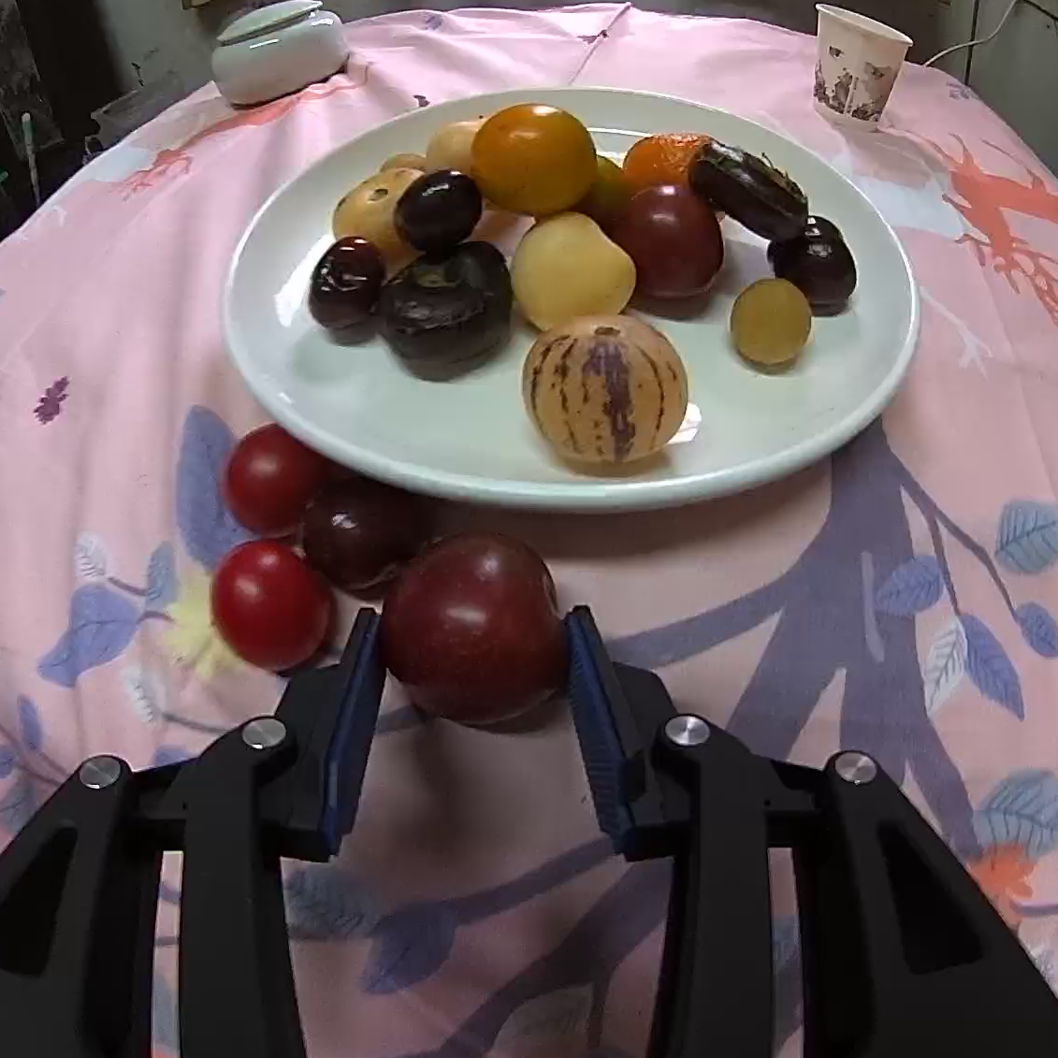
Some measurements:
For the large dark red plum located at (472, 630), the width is 3.6 cm.
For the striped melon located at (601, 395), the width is 3.9 cm.
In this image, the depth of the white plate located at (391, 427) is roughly 16.9 cm.
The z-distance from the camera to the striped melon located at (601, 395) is 12.5 cm.
